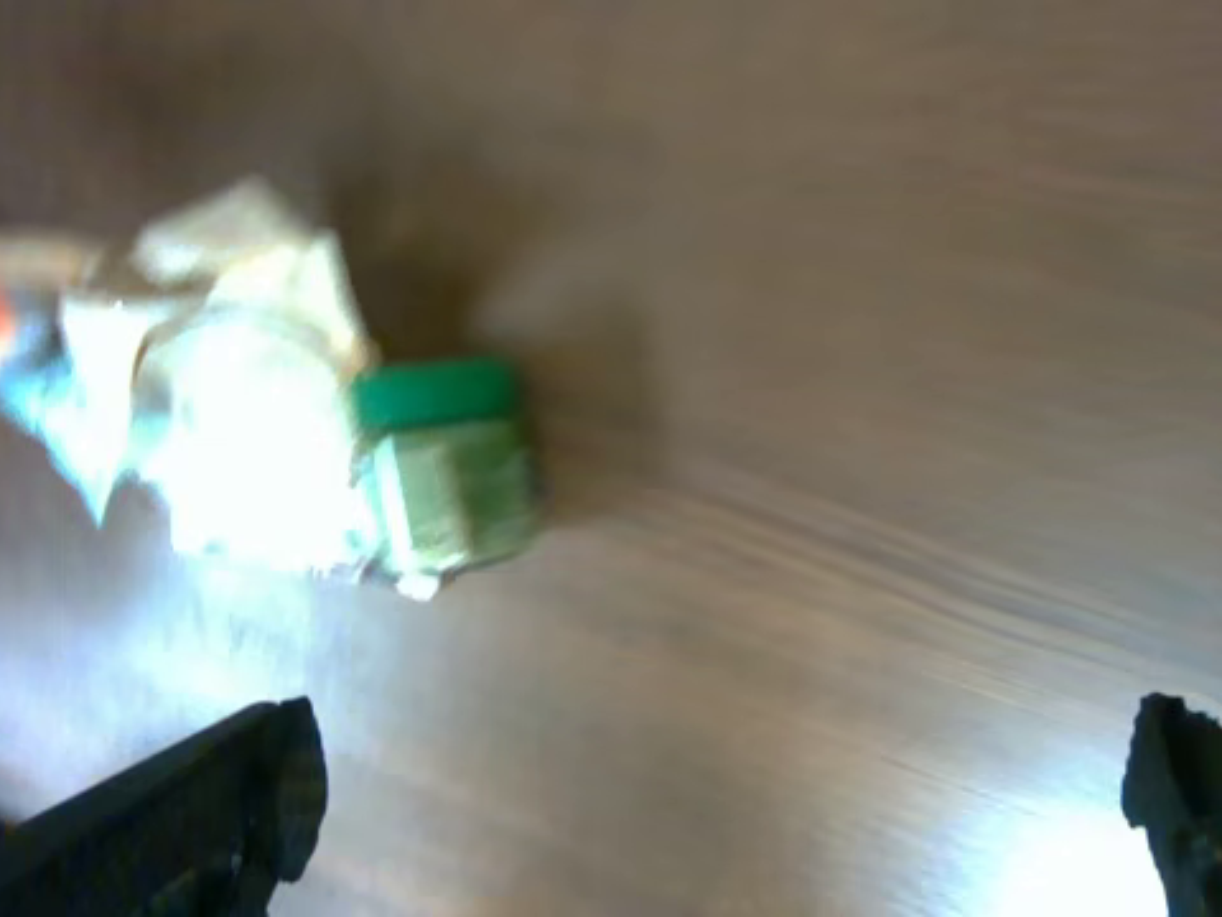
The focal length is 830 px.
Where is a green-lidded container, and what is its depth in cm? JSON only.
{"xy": [449, 467], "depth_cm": 32.9}
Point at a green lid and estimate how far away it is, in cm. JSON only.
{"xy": [444, 393], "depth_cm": 34.3}
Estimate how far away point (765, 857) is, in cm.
38.3
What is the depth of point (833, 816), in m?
0.37
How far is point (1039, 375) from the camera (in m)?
0.33
